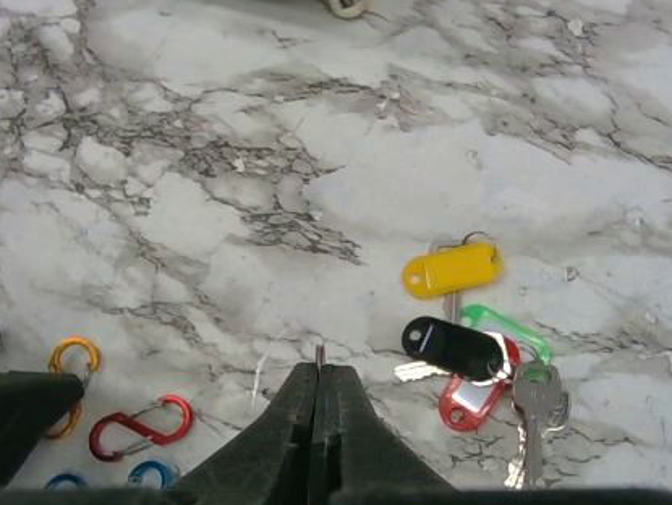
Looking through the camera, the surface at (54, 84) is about 40.2 centimetres away.
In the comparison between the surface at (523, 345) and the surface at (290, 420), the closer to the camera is the surface at (290, 420).
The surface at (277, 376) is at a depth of 30.6 centimetres.
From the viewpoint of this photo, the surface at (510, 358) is 28.5 centimetres away.
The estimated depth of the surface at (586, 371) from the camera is 28.6 centimetres.
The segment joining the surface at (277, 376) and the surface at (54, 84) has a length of 23.8 centimetres.
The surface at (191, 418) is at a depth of 30.3 centimetres.
